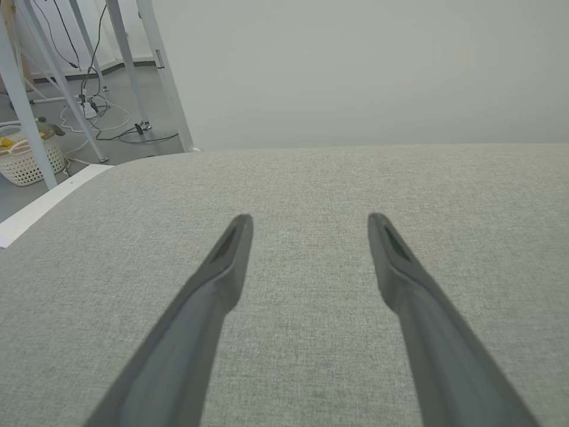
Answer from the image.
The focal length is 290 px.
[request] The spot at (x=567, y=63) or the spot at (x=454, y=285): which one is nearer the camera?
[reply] The spot at (x=454, y=285).
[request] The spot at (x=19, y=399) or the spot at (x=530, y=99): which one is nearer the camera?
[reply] The spot at (x=19, y=399).
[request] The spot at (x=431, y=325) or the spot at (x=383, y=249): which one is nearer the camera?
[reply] The spot at (x=431, y=325).
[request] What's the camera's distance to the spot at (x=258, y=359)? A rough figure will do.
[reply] 7 inches.
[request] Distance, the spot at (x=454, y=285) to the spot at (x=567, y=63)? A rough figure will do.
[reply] 22 inches.
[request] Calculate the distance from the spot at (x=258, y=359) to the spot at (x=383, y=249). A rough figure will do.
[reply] 5 inches.
